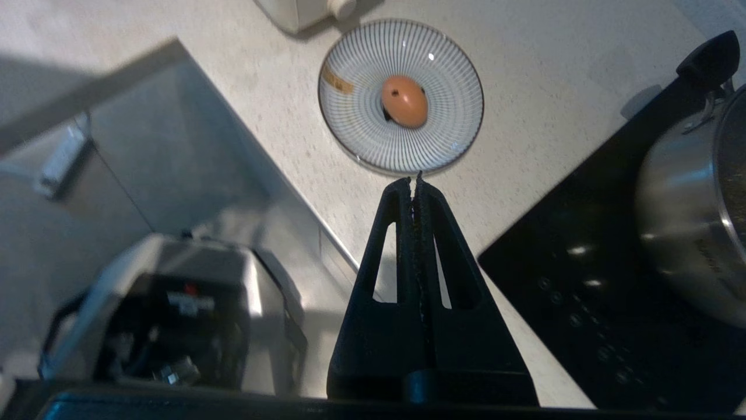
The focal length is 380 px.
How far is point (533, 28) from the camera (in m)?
0.48
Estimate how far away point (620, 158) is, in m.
0.45
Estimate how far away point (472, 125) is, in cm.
41.0
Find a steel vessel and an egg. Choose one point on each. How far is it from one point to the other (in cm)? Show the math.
Steel vessel: pixel (687, 205), depth ≈ 35.2 cm
Egg: pixel (403, 100), depth ≈ 38.4 cm
Difference in the image plane ≈ 28.8 cm
Depth difference = 38.4 - 35.2 = 3.2 cm
Distance = √(difference in the image plane² + depth difference²) = √(28.8² + 3.2²) = 29.0 cm
